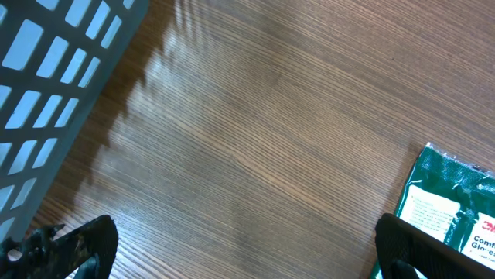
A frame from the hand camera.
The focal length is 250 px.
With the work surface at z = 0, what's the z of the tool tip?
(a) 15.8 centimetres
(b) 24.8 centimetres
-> a
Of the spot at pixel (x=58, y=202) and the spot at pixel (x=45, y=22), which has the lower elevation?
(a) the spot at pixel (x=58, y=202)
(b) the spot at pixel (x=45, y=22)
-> a
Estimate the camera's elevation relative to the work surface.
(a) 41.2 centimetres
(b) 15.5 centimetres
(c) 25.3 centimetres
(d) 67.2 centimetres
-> c
